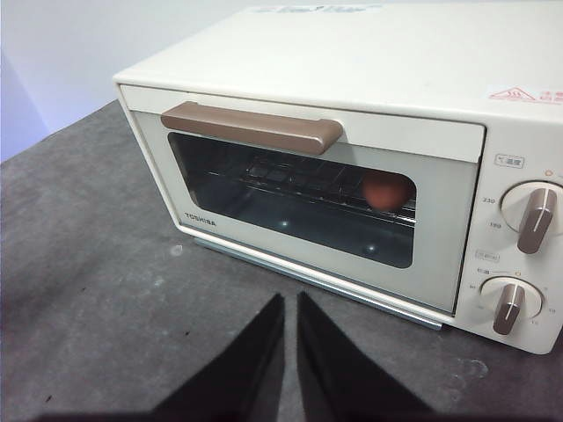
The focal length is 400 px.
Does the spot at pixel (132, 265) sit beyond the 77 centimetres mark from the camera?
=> no
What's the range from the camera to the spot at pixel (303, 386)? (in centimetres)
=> 11.0 centimetres
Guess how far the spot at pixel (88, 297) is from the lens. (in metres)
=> 0.423 metres
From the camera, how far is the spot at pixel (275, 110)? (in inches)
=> 10.4 inches
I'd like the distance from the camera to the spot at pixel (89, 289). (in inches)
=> 17.0 inches
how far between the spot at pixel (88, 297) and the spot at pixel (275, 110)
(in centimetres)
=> 30.4 centimetres
